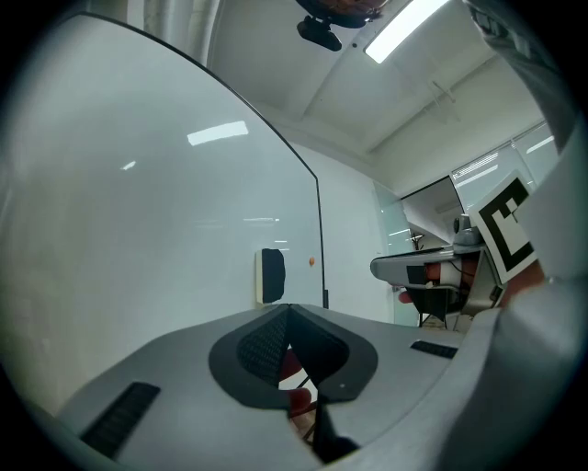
What distance is there between the surface at (343, 151) and the surface at (373, 314) in centimetres?
Roughly 237.9 centimeters.
Quick check: how far is the surface at (401, 260) from the surface at (195, 255) in centimetres?
Roughly 26.3 centimeters.
The surface at (273, 321) to the surface at (410, 219), how far in centimetres?
Roughly 298.3 centimeters.
What distance separates the surface at (406, 210) from the camera in centimetres?
Roughly 211.4 centimeters.
Along the viewing direction, how far away is the surface at (195, 255) in centimetres?
Roughly 17.9 centimeters.
